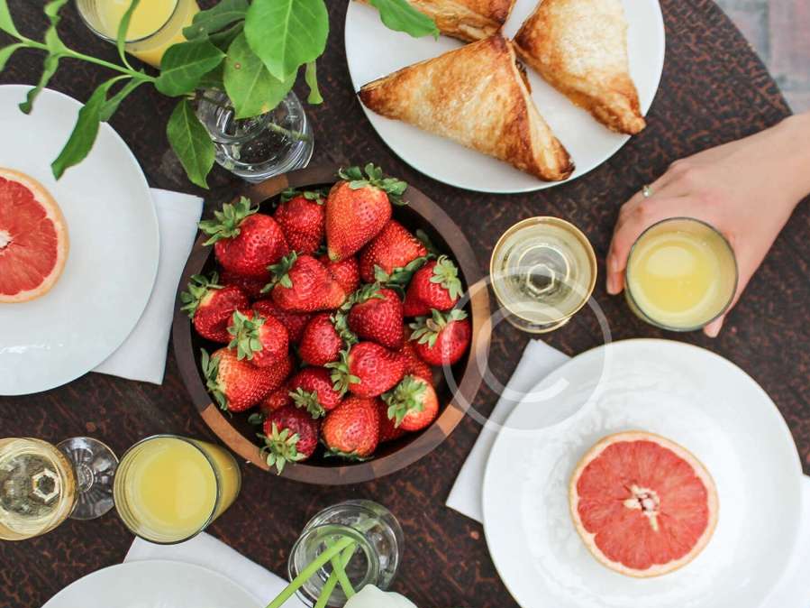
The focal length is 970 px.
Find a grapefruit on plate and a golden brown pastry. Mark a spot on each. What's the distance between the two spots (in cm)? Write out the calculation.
Grapefruit on plate: pixel (643, 503), depth: about 67.3 cm
Golden brown pastry: pixel (475, 105), depth: about 66.4 cm
Gap across the image: about 29.7 cm
Depth gap = 67.3 - 66.4 = 0.9 cm
Total distance = sqrt(gap across the image^2 + depth gap^2) = sqrt(29.7^2 + 0.9^2) = 29.7 cm
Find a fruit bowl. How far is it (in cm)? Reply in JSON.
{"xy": [447, 384], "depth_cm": 64.8}
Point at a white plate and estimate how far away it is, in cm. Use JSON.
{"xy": [669, 412], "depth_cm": 69.6}
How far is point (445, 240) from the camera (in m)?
0.629
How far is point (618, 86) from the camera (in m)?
0.669
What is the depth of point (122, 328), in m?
0.663
